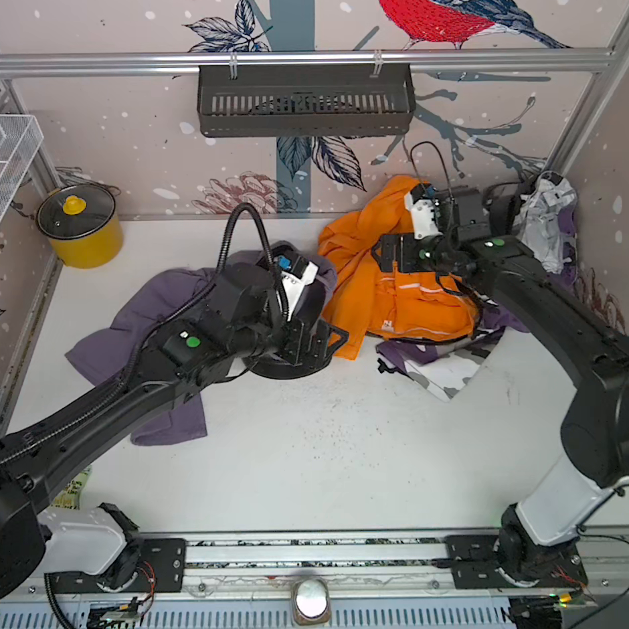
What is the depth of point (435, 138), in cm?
111.7
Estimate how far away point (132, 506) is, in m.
0.834
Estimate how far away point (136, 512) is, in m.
0.808
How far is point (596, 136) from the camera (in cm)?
102.5
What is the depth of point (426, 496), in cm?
82.0
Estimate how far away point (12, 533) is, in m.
0.394
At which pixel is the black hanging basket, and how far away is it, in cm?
(238, 101), 108.2 cm
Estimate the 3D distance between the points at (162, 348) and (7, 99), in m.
0.734
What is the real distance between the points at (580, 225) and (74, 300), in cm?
113.5
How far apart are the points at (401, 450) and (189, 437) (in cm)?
37.9
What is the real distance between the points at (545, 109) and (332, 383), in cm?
74.1
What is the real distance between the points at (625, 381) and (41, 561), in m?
0.575
